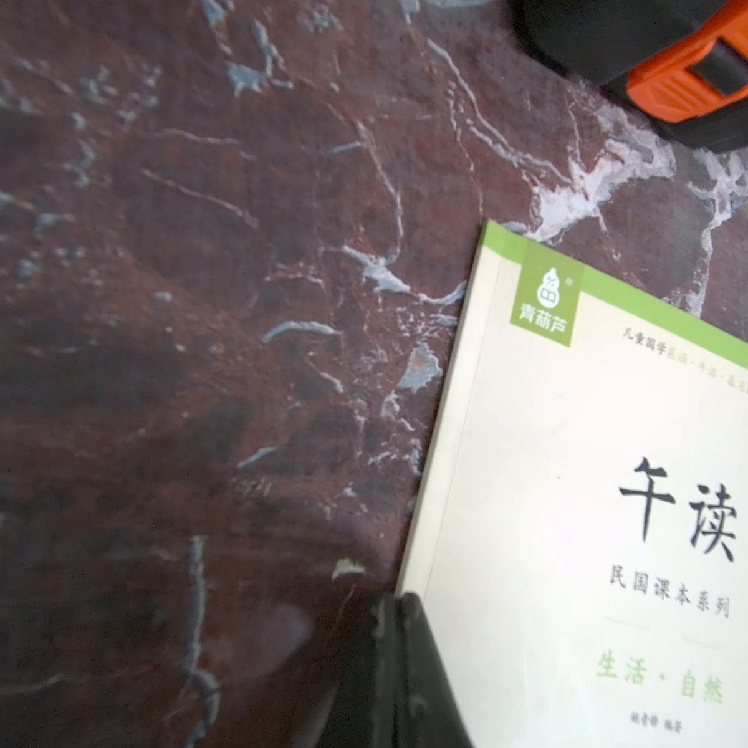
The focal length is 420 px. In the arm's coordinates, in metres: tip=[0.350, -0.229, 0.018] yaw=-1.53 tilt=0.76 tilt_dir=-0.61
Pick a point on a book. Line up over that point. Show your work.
Book: at (630, 567)
Where the gripper would land: (378, 599)
Error right in the image ≈ 0.080 m
Error up in the image ≈ -0.002 m
Image right, in the arm's axes = (cos(yaw), sin(yaw)) = (cos(-1.53), sin(-1.53)) = (0.041, -0.999)
Image up, in the arm's axes = (-sin(yaw), cos(yaw)) = (0.999, 0.041)
Move = error right × image right + error up × image up = 0.080 × (0.041, -0.999) + (-0.002) × (0.999, 0.041) = (0.001, -0.080) m
Goal = tip + move = (0.350, -0.229) + (0.001, -0.080) = (0.351, -0.309) m
Distance to move = √(0.001² + (-0.080)²) = 0.080 m
Lined up already (within 0.02 m)? 0.080 ≥ 0.02, so no
